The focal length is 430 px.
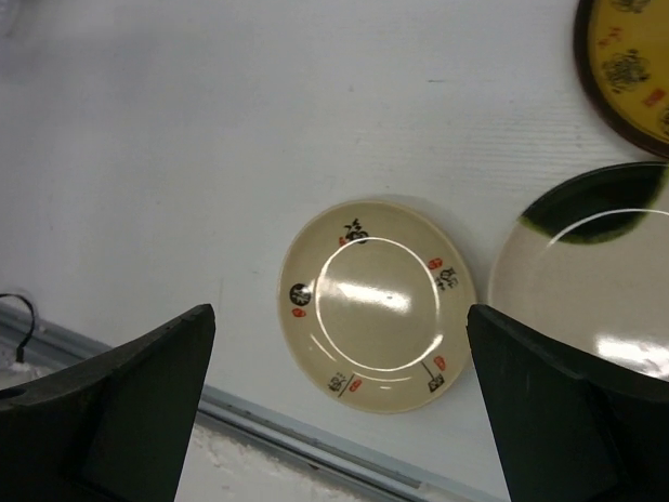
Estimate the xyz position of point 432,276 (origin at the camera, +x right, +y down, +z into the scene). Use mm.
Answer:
(66, 17, 286)

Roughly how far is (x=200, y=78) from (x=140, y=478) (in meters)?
0.352

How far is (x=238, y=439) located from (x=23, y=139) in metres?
0.433

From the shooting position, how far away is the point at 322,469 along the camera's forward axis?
0.341 m

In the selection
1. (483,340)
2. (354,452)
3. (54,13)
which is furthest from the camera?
(54,13)

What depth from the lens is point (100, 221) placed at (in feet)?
1.477

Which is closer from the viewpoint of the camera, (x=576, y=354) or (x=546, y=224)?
(x=576, y=354)

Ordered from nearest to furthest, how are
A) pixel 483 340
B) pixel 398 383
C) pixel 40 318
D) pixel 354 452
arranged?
pixel 483 340 < pixel 398 383 < pixel 354 452 < pixel 40 318

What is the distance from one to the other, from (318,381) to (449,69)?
23.7 cm

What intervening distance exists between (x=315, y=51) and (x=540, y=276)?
22.7 centimetres

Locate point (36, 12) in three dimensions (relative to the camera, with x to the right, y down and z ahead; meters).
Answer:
(-0.334, -0.267, 0.479)

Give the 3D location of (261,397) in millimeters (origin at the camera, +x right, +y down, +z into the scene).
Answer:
(-62, 126, 365)

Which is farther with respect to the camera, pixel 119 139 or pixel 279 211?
pixel 119 139

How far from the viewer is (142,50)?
406mm

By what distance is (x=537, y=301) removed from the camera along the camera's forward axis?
0.256 metres

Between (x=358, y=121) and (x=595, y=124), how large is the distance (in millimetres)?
151

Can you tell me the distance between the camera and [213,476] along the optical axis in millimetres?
390

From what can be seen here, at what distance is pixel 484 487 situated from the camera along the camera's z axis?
0.923 ft

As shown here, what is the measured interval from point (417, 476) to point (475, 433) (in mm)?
58

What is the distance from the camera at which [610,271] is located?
0.781ft

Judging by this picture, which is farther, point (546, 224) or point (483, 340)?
point (546, 224)

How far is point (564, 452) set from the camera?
3.32 inches

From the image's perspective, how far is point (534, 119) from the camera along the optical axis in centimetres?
25.4
